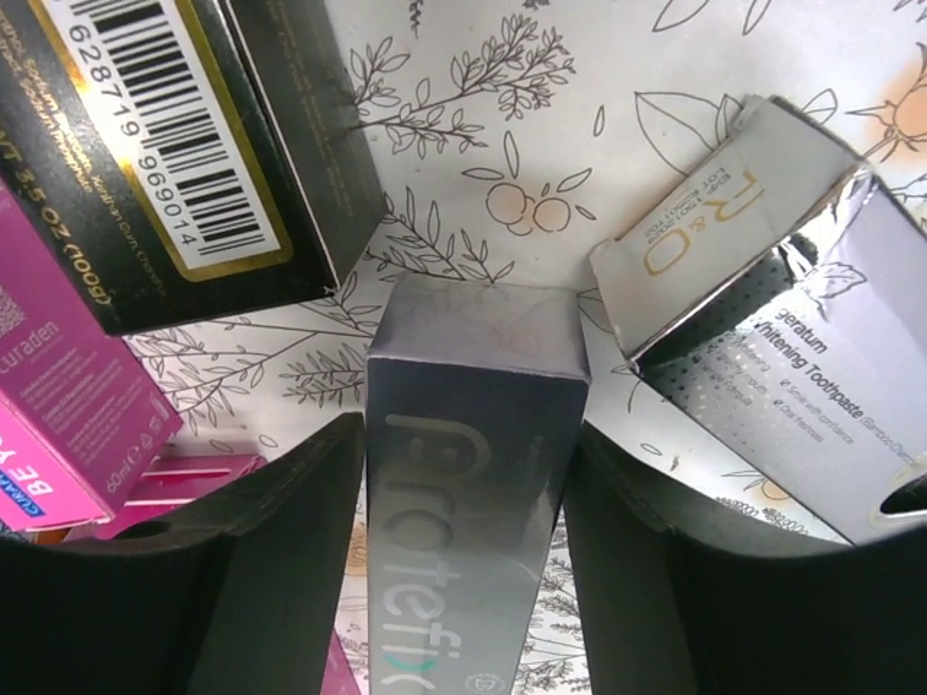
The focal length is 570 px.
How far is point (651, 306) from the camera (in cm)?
10.2
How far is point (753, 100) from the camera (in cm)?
11.2
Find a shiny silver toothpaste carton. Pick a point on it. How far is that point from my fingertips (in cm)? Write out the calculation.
Where the fingertips would meet: at (458, 427), depth ≈ 14.9 cm
Shiny silver toothpaste carton: at (478, 368), depth ≈ 10.7 cm
Forward = object depth - fingertip depth = 10.7 - 14.9 = -4.2 cm
Right of the fingertips ≈ 0.4 cm
Down from the fingertips ≈ -1.6 cm
Distance = √(forward² + right² + down²) = √((-4.2)² + 0.4² + (-1.6)²) = 4.5 cm
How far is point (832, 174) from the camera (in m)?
0.08
